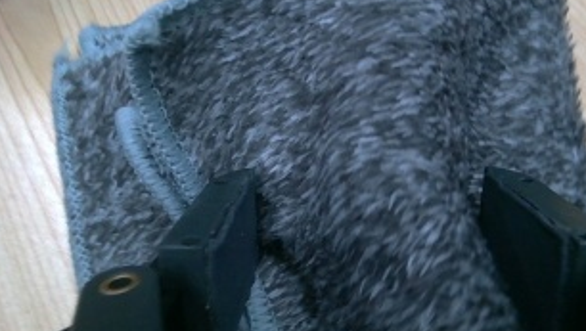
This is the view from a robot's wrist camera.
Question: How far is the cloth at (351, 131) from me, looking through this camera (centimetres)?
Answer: 9.1 cm.

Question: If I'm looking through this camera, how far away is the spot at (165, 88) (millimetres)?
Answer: 113 mm.

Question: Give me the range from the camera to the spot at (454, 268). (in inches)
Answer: 3.0 in.

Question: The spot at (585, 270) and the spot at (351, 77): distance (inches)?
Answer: 2.4 in.

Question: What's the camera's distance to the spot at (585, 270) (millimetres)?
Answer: 60 mm.

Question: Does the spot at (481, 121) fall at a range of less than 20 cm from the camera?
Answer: Yes.

